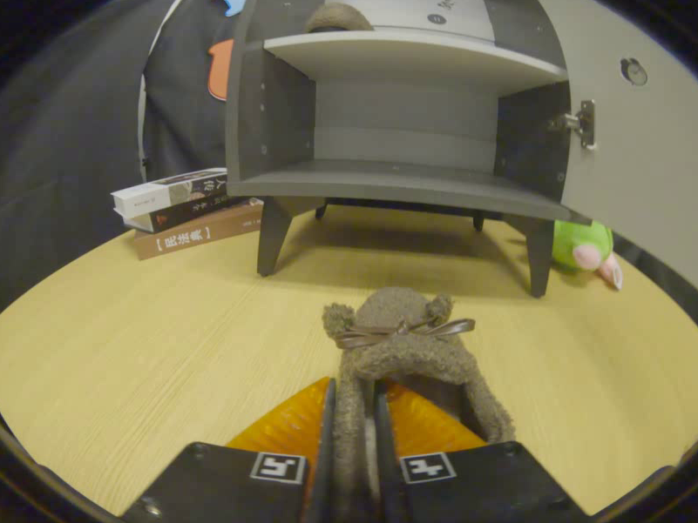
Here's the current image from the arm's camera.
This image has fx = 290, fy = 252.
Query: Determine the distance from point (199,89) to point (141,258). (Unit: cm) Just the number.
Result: 62.2
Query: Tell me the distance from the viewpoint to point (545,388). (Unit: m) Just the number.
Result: 0.153
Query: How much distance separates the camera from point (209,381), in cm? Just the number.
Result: 16.3
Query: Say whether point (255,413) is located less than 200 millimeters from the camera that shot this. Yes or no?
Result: yes
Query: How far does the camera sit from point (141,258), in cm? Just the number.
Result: 36.0
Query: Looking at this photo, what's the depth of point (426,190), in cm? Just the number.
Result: 22.2
